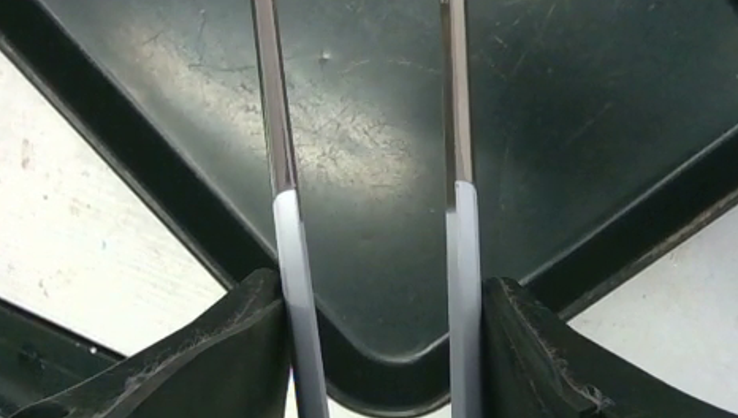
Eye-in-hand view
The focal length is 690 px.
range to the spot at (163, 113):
0.299 m.
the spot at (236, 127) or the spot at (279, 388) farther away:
The spot at (236, 127).
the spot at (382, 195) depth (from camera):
0.294 m.
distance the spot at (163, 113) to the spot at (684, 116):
0.215 m.
